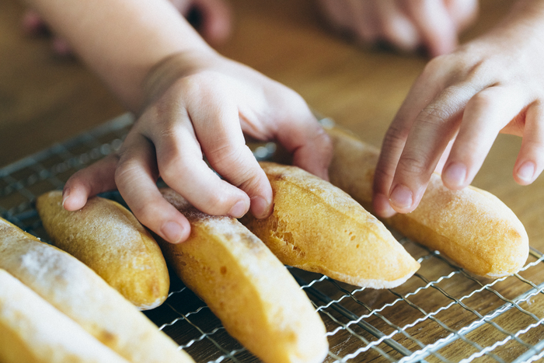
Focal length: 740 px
Operator: The spot at (335, 221) and the spot at (509, 151): which is further from the camera?
Robot: spot at (509, 151)
Operator: Need depth of the flour-dusted bread roll located at (439, 214) from the camera. (Unit: mm)
Robot: 374
Operator: How far off is the spot at (50, 301) from whoever took this picture? (Unit: mm)
Robot: 308
Operator: How far off is the flour-dusted bread roll located at (439, 214) from the spot at (335, 221)? (Unit: mm)
Robot: 61
Operator: How far is the spot at (200, 181) located from the spot at (50, 301)? (Unit: mm)
Robot: 87
Operator: Find the distance between the spot at (200, 181) and the camera. (Unit: mm)
Robot: 348
